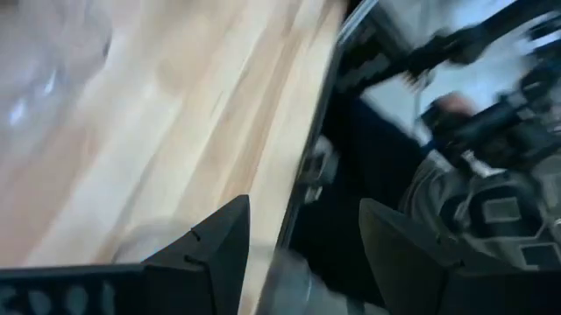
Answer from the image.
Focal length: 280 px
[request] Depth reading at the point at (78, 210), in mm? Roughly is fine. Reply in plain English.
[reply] Close to 297 millimeters.
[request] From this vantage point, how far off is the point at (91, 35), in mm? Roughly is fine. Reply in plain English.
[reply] About 340 millimeters.
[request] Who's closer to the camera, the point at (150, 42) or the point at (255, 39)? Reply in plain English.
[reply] Looks like the point at (150, 42).
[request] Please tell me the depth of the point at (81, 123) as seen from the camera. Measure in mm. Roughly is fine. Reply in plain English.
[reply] It's roughly 315 millimeters from the lens.
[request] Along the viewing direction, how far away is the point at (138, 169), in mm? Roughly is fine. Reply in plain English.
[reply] I'd estimate 346 millimeters.
